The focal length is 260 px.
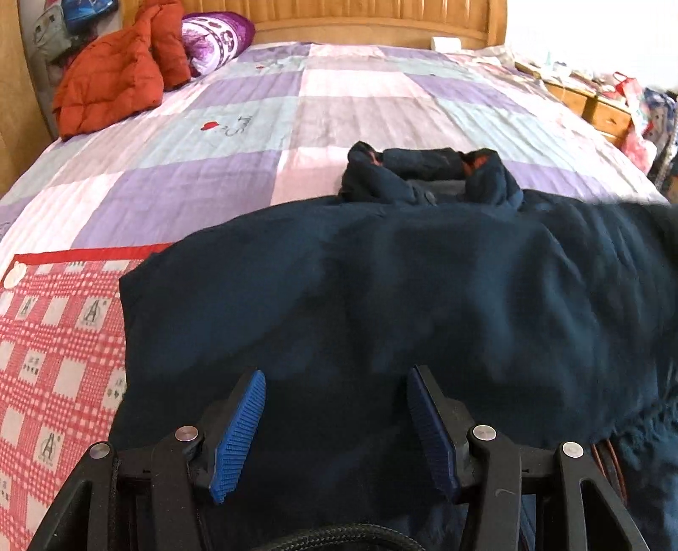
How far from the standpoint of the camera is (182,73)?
561 millimetres

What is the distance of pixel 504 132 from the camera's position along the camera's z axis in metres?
0.427

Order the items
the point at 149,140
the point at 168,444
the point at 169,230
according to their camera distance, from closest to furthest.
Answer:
the point at 168,444 → the point at 169,230 → the point at 149,140

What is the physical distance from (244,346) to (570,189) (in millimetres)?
500

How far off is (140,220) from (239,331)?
262 mm

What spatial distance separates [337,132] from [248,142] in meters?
0.141

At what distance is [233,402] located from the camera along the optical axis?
89mm

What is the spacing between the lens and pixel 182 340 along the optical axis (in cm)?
12.9

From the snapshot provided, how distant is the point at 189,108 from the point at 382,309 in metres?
0.648

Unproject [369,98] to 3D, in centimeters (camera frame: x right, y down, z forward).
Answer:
(6.7, -37.9, 49.6)

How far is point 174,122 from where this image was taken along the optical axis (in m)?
0.454

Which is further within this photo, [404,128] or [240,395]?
[404,128]

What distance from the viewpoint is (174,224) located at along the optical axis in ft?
0.923

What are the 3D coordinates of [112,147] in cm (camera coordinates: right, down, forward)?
(-47.1, -28.2, 40.9)

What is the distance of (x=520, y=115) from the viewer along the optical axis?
0.498 meters

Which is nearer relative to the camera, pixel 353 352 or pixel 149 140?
pixel 353 352

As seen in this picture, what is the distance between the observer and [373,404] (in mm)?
116
